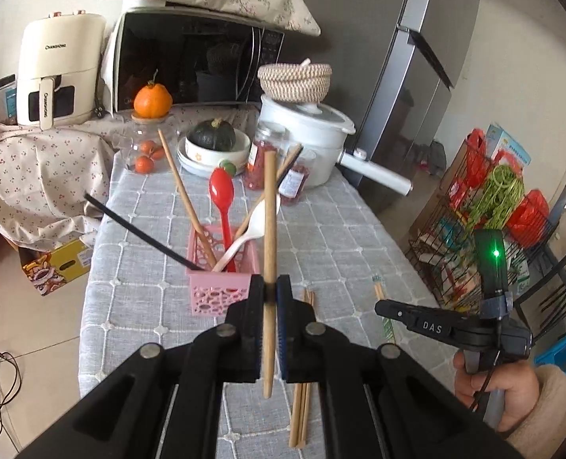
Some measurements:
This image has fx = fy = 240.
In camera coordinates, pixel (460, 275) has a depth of 51 cm.
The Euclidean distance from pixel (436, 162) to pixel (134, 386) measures 287 cm.
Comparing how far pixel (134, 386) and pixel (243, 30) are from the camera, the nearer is pixel (134, 386).
